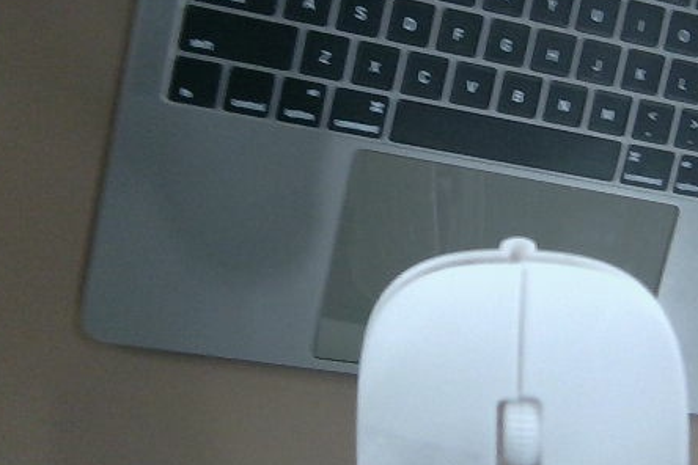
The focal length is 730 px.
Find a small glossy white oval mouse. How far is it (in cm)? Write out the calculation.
Pixel: (522, 407)
Opposite edges: (359, 385), (684, 385)
Size in the image = 684 − 359 = 325 px
Physical size ≈ 5.8 cm
Depth = focal length × physical size ÷ size in the image = 730 × 5.8 ÷ 325 = 13.0 cm
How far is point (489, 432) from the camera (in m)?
0.126
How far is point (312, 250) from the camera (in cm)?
28.1
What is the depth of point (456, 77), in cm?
28.1
